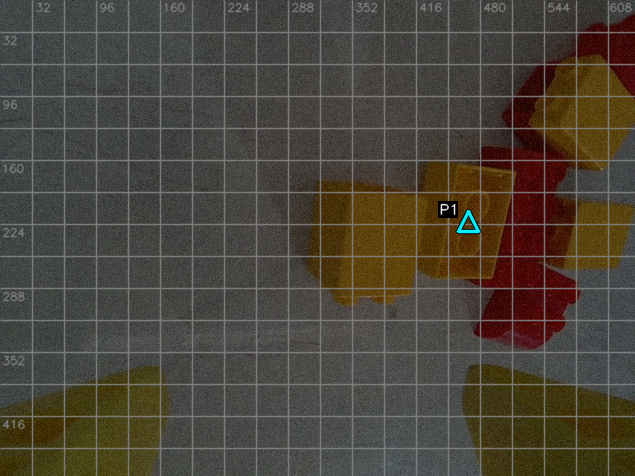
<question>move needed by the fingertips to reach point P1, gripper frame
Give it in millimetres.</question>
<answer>66 to the right, 7 up, 83 forward</answer>
